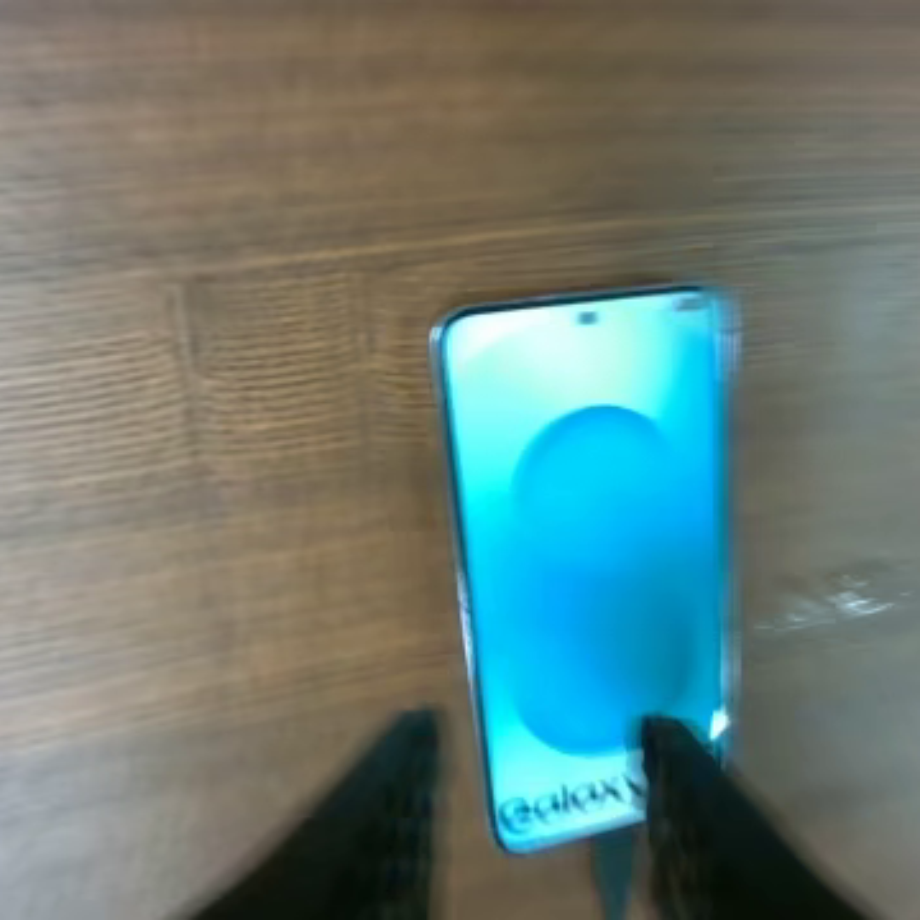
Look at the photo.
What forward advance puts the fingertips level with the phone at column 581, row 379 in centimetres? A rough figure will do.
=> around 11 cm
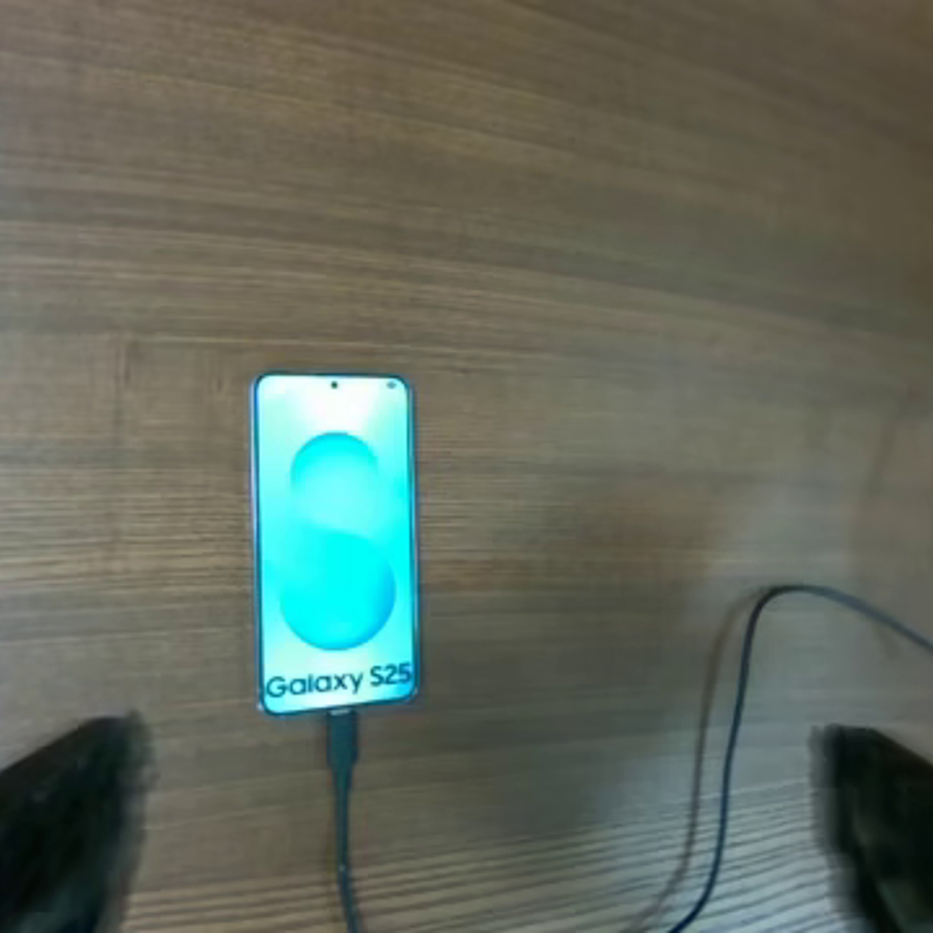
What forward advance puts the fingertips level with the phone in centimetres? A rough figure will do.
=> around 26 cm
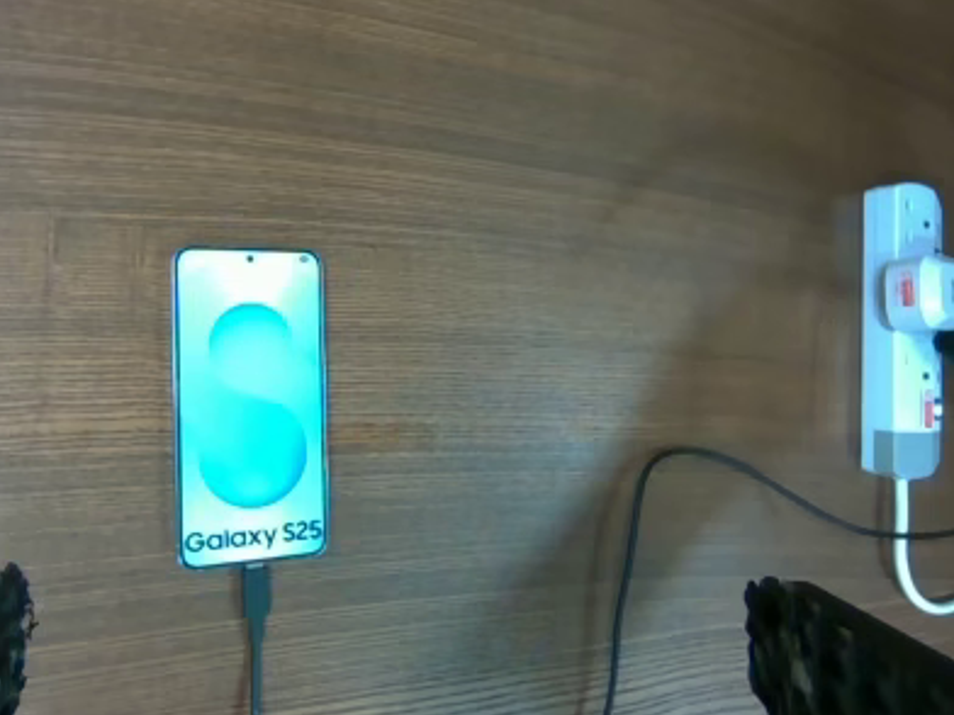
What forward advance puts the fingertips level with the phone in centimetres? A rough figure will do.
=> around 25 cm
